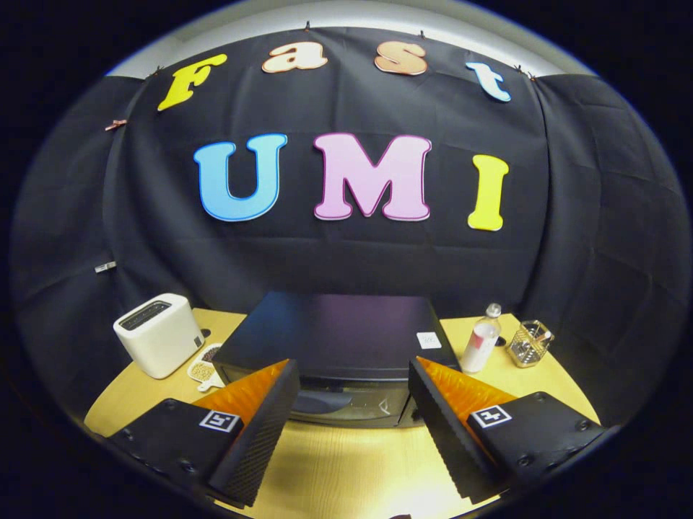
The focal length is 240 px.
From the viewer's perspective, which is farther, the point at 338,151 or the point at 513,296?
the point at 513,296

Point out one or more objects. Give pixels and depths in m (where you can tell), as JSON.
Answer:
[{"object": "wire holder", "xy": [529, 343]}, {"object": "wooden table", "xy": [351, 468]}, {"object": "black toaster oven", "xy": [336, 335]}, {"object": "white pop-up toaster", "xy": [159, 333], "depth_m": 0.361}, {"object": "clear bottle", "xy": [481, 339]}]

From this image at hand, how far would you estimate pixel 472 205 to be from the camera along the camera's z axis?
645 mm

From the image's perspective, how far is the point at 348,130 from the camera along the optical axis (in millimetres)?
566

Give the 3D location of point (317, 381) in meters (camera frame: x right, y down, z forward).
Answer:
(-0.033, 0.159, 0.234)

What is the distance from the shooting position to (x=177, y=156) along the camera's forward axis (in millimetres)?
566

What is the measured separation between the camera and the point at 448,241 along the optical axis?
2.233 ft

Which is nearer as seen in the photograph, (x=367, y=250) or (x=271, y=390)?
(x=271, y=390)

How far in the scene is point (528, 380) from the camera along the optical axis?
0.31 metres

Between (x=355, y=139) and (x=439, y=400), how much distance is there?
66.7 centimetres

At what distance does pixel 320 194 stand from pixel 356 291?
35.1 centimetres

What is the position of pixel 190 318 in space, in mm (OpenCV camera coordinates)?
(-366, 152, 450)

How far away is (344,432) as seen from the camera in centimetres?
28.5

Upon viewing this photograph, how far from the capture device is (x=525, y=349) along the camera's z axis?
1.188ft

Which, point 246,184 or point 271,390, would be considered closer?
point 271,390

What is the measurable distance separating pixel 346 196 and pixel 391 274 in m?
0.30

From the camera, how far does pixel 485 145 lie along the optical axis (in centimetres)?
57.3

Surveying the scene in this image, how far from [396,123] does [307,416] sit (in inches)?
31.19
